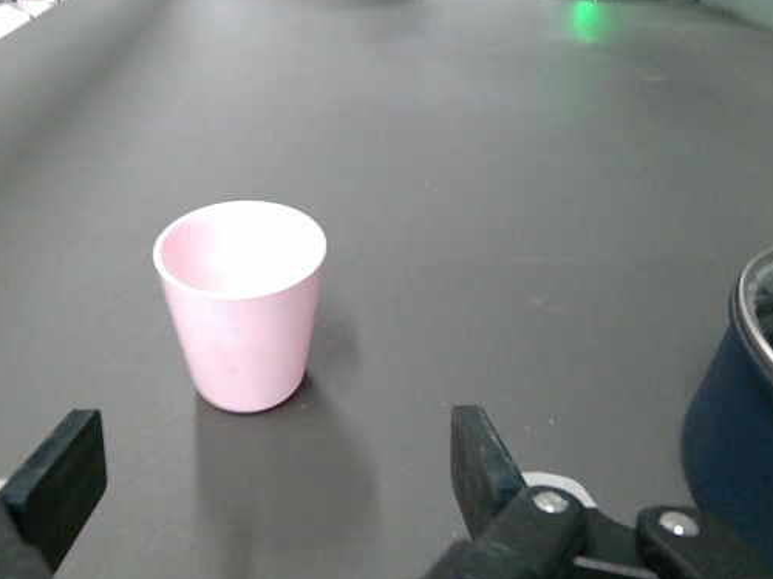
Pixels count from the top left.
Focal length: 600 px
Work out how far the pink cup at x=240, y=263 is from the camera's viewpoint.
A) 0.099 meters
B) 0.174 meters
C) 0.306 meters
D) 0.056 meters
C) 0.306 meters
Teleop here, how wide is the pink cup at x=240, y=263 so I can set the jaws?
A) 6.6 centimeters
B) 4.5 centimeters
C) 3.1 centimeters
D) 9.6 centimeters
A) 6.6 centimeters
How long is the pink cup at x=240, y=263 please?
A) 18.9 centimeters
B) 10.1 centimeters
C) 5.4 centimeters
B) 10.1 centimeters
